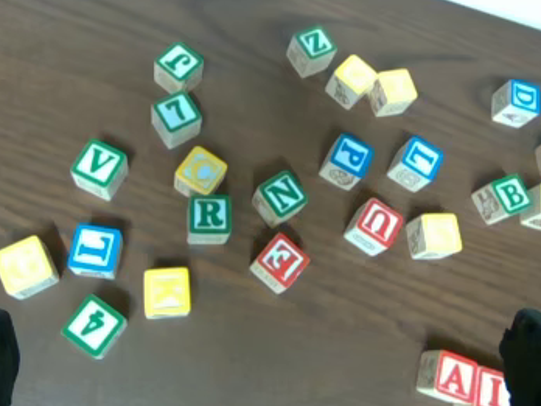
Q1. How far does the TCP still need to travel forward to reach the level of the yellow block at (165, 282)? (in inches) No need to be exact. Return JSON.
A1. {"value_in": 8}

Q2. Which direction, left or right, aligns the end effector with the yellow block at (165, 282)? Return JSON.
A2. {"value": "left"}

